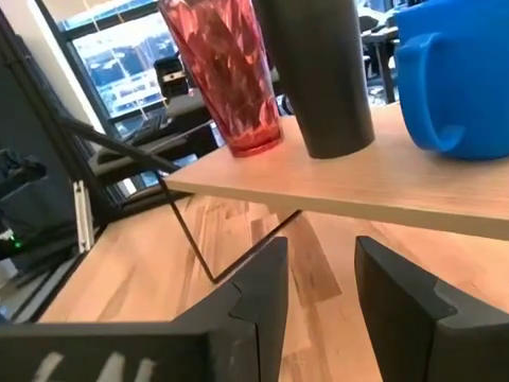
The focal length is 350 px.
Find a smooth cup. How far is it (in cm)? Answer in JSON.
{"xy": [318, 74], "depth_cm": 25.3}
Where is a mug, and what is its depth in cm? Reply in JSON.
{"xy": [488, 80], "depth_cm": 16.7}
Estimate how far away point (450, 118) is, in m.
0.18
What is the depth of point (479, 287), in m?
0.31
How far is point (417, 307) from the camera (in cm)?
6.5
